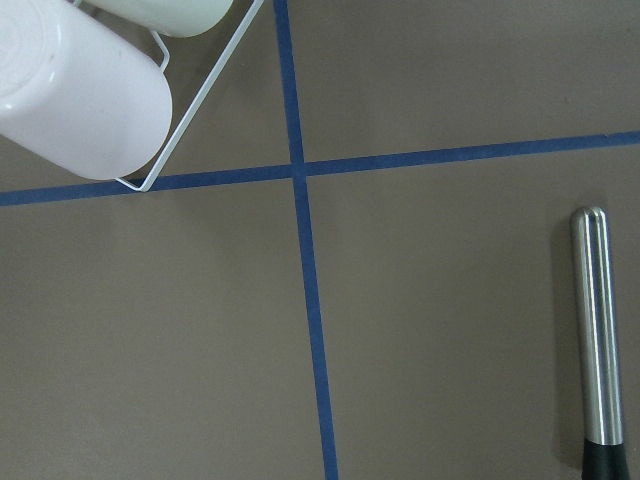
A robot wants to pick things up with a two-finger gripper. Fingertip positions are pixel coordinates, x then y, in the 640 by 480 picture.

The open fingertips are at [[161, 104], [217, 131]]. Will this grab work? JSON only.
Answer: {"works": true}

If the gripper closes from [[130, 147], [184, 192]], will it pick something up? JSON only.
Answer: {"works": true}

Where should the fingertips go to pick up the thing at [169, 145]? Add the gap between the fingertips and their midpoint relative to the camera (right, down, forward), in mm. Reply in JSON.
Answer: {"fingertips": [[169, 114], [199, 137]], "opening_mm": 27, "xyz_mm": [-97, -83, 333]}

